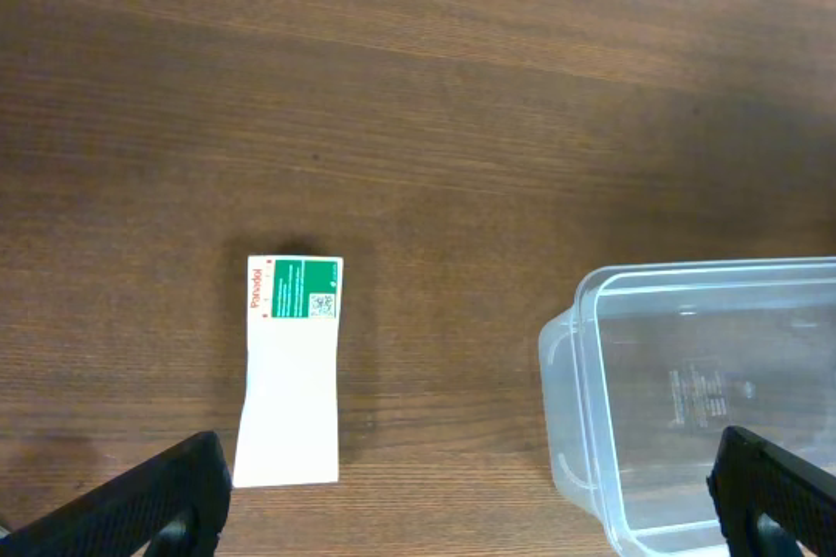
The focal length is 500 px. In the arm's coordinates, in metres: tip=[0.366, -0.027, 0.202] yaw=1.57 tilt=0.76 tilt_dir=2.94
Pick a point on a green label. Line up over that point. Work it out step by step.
Green label: at (307, 279)
Where the gripper would land: (404, 435)
Gap right in the picture ≈ -0.060 m
Gap up in the picture ≈ 0.083 m
Picture right, in the arm's axes = (cos(yaw), sin(yaw)) = (cos(1.57), sin(1.57)) = (0.001, 1.000)
Picture up, in the arm's axes = (-sin(yaw), cos(yaw)) = (-1.000, 0.001)
Move = gap right × picture right + gap up × picture up = -0.060 × (0.001, 1.000) + 0.083 × (-1.000, 0.001) = (-0.083, -0.060) m
Target = tip + move = (0.366, -0.027) + (-0.083, -0.060) = (0.283, -0.087) m
Distance to move = √((-0.083)² + (-0.060)²) = 0.102 m
Already lined up (within 0.02 m)? 0.102 ≥ 0.02, so no
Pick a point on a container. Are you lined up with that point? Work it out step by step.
Container: at (774, 347)
Where the gripper would land: (404, 435)
Gap right in the picture ≈ 0.262 m
Gap up in the picture ≈ 0.062 m
Picture right, in the arm's axes = (cos(yaw), sin(yaw)) = (cos(1.57), sin(1.57)) = (0.001, 1.000)
Picture up, in the arm's axes = (-sin(yaw), cos(yaw)) = (-1.000, 0.001)
Move = gap right × picture right + gap up × picture up = 0.262 × (0.001, 1.000) + 0.062 × (-1.000, 0.001) = (-0.062, 0.262) m
Target = tip + move = (0.366, -0.027) + (-0.062, 0.262) = (0.304, 0.235) m
Distance to move = √((-0.062)² + 0.262²) = 0.269 m
Lined up (within 0.02 m)? 0.269 ≥ 0.02, so no
